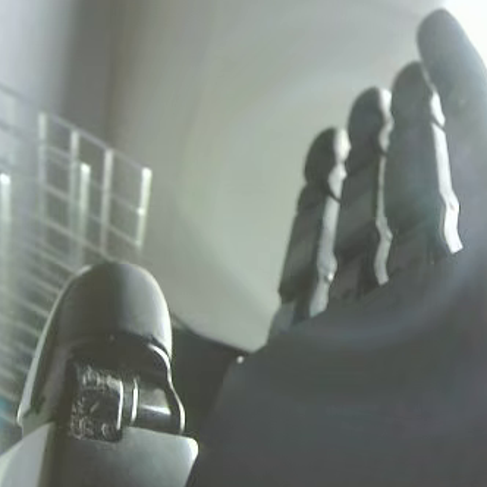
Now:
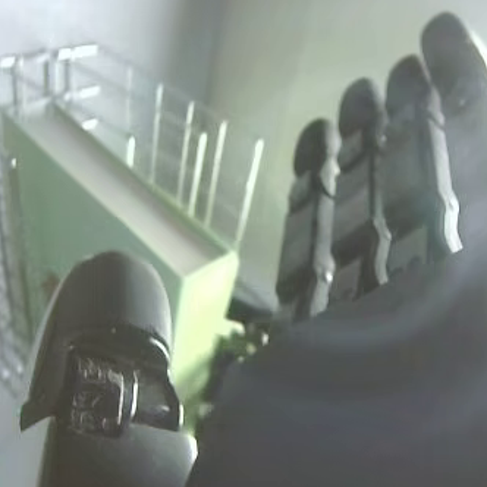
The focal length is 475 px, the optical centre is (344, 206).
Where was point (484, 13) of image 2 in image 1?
[377, 34]
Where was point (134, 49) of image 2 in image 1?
[17, 75]
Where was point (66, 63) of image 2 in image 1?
out of view
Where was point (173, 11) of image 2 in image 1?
[60, 34]
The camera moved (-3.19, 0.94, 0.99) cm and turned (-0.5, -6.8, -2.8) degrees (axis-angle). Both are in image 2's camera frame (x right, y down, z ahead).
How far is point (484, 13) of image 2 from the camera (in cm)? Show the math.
In image 1: (377, 34)
Lens distortion: small
Corrected for the turn = (377, 34) rotated by (0.5, 6.8, 2.8) degrees = (443, 30)
Disparity in x = 443 - 484 = -41 px
Pixels from centre = 443 - 344 = 99 px
Depth = (focal length * move right - pixels from centre * move ahead) / disparity = (475 * (-3.19) - 99 * 0.99) / (-41) = (-1515.25 - 98.01) / (-41) = -1613.26 / (-41) = 39.3 cm
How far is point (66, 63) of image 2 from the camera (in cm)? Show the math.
In image 1: out of view, so can't triangulate
Depth by eye: about 31.7 cm
